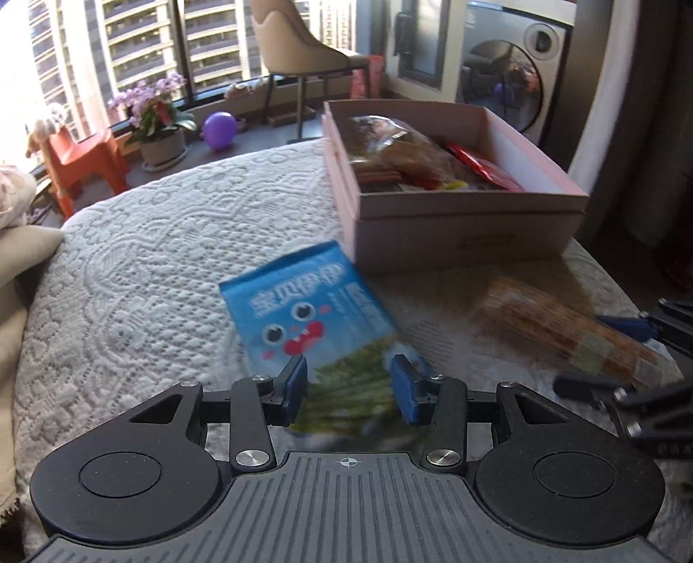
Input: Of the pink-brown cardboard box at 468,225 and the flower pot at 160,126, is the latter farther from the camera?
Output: yes
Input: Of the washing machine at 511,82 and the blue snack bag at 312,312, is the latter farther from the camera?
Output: no
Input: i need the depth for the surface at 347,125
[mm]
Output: 322 mm
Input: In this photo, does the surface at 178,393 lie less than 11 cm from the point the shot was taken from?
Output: yes
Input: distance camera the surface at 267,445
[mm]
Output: 66 mm
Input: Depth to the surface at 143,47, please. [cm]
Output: 128.8 cm
